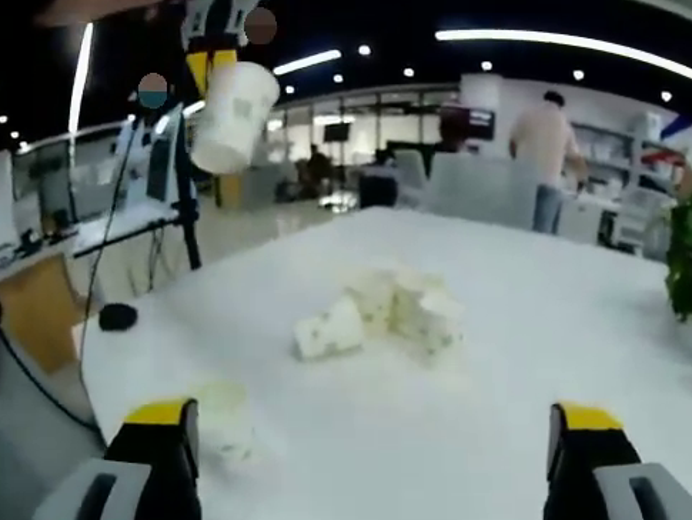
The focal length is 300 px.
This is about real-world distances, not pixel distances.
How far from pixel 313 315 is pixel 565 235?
8.804 ft

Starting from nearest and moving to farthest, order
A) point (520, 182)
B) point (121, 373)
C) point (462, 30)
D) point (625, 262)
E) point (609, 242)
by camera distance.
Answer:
point (121, 373)
point (625, 262)
point (520, 182)
point (609, 242)
point (462, 30)

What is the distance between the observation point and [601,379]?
10.66 inches

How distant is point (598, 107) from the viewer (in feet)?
9.823

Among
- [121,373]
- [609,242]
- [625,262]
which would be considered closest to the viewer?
[121,373]

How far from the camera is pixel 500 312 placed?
461 mm

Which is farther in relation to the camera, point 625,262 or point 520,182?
point 520,182

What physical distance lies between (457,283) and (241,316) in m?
0.410

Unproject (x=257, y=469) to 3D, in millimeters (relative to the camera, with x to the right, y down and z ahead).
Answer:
(-85, 188, 219)

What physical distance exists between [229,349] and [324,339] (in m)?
0.149

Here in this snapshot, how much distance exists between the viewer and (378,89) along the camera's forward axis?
204.10 inches

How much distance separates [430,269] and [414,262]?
0.050 meters

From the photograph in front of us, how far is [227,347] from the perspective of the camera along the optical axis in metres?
0.399

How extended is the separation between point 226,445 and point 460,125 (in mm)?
3142

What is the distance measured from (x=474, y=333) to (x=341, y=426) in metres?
0.247

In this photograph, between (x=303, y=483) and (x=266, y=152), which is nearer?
(x=303, y=483)

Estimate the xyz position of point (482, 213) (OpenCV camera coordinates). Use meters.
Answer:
(0.525, -0.184, 1.076)

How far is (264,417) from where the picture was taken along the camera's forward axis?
281 millimetres

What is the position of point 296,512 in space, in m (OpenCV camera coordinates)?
(-0.046, 0.202, 0.179)

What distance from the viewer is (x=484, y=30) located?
2.448m

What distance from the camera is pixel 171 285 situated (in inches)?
24.05

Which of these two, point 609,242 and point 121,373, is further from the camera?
point 609,242

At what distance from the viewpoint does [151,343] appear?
1.308 ft
